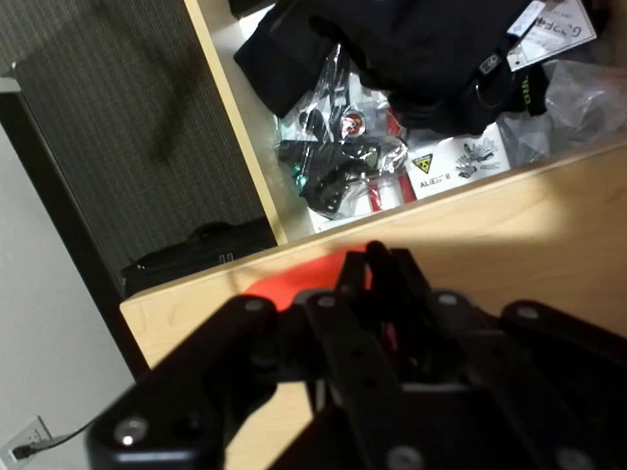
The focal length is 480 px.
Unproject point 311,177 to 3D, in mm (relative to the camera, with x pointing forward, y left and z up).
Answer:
(490, 3, 59)

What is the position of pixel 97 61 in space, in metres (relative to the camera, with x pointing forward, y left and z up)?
(1.186, 0.546, 0.440)

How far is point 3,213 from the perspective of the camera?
3.731ft

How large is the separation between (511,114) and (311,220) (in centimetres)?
21.6

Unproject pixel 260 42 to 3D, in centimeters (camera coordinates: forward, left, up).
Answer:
(47.2, 5.3, 19.1)

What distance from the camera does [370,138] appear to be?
46.5 cm

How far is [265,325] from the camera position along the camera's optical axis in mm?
115

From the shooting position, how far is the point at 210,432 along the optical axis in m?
0.085

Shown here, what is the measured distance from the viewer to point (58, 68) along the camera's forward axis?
122.5 centimetres

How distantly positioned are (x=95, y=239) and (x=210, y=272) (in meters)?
1.152

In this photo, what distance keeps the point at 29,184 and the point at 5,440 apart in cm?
63.0

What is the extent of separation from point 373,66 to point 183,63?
0.838 meters

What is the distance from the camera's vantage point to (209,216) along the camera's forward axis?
1240 millimetres

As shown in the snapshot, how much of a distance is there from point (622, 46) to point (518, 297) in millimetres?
218

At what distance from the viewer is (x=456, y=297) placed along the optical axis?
13.3 centimetres

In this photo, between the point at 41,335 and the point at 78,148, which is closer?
the point at 41,335

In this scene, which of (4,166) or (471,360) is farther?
(4,166)

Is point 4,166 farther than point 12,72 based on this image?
No

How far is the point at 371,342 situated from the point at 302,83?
409mm

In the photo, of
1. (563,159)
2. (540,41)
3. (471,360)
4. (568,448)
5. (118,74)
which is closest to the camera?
(568,448)

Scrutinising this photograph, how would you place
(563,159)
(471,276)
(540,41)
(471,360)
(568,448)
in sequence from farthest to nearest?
(540,41), (471,276), (563,159), (471,360), (568,448)

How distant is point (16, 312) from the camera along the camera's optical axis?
1086mm

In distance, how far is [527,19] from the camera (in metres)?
0.366
